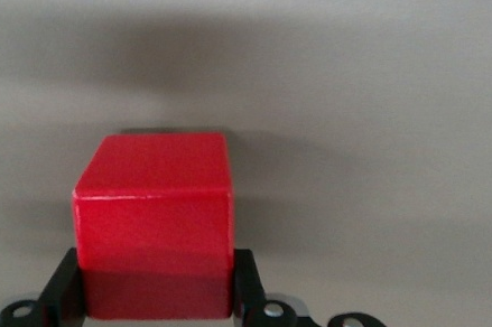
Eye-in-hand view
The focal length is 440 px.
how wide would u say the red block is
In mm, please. Approximately 48 mm.
